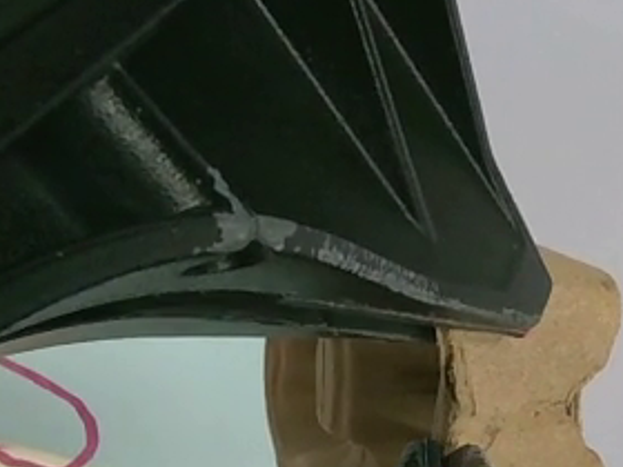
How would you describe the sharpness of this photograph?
The photograph is somewhat soft and lacks fine detail.
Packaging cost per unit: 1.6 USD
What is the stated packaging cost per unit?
The stated packaging cost is 1.6 USD per unit.
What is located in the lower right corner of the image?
A piece of brown cardboard
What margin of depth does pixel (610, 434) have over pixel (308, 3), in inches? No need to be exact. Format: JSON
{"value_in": 22}
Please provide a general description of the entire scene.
A dark, ribbed object with grey scuff marks along its curved edge fills much of the upper part of the view. A piece of brown cardboard with an uneven edge is visible beneath it, and a curved pink line appears against a pale surface at the lower left. The background on the right is a plain light grey.
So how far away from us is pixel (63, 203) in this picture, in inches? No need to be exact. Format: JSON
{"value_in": 3}
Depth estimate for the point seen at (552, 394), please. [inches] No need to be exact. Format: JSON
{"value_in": 6}
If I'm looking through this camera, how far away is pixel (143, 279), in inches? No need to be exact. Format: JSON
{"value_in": 3}
